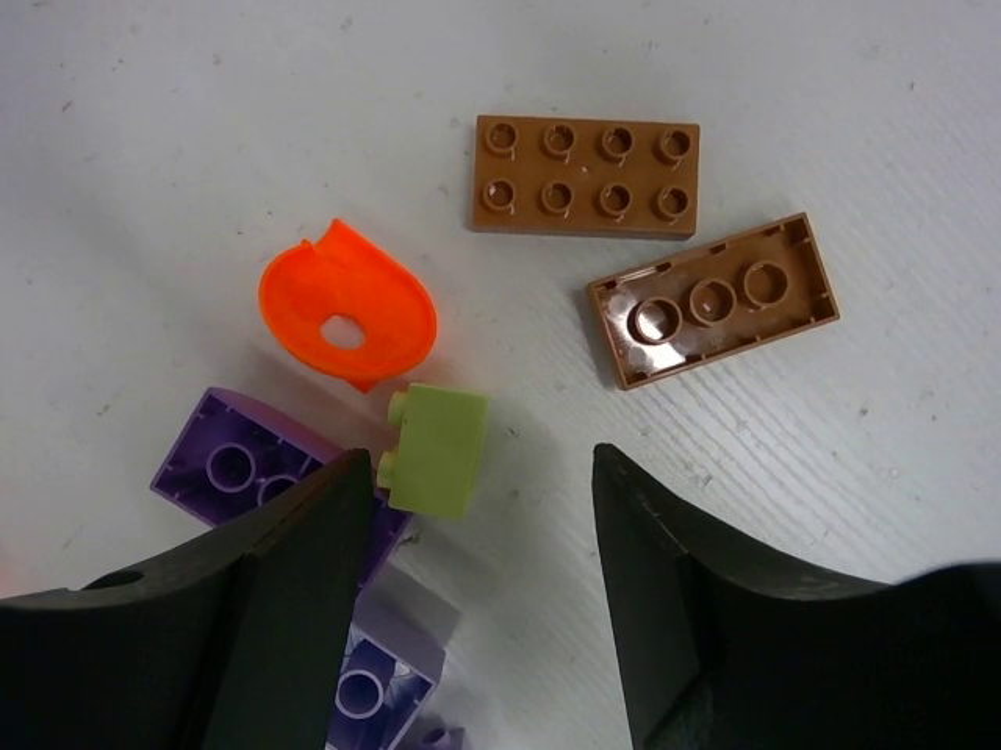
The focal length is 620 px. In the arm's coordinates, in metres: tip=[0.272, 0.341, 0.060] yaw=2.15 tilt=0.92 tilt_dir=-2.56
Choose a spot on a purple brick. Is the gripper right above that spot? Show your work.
Purple brick: pixel (241, 452)
Where the gripper would land: (482, 458)
Offset right in the picture ≈ -0.066 m
Offset up in the picture ≈ 0.001 m
Picture right, in the arm's axes = (cos(yaw), sin(yaw)) = (cos(2.15), sin(2.15)) = (-0.547, 0.837)
Picture up, in the arm's axes = (-sin(yaw), cos(yaw)) = (-0.837, -0.547)
Move = offset right * picture right + offset up * picture up = -0.066 * (-0.547, 0.837) + 0.001 * (-0.837, -0.547) = (0.035, -0.056) m
New position = tip + move = (0.272, 0.341) + (0.035, -0.056) = (0.307, 0.285) m
Distance to move = sqrt(0.035^2 + (-0.056)^2) = 0.066 m
Lined up (within 0.02 m)? 0.066 >= 0.02, so no
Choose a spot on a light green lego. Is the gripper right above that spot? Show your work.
Light green lego: pixel (429, 475)
Where the gripper would land: (482, 458)
Offset right in the picture ≈ -0.014 m
Offset up in the picture ≈ -0.004 m
Picture right, in the arm's axes = (cos(yaw), sin(yaw)) = (cos(2.15), sin(2.15)) = (-0.547, 0.837)
Picture up, in the arm's axes = (-sin(yaw), cos(yaw)) = (-0.837, -0.547)
Move = offset right * picture right + offset up * picture up = -0.014 * (-0.547, 0.837) + (-0.004) * (-0.837, -0.547) = (0.011, -0.010) m
New position = tip + move = (0.272, 0.341) + (0.011, -0.010) = (0.283, 0.331) m
Distance to move = sqrt(0.011^2 + (-0.010)^2) = 0.015 m
Lined up (within 0.02 m)? 0.015 < 0.02, so yes
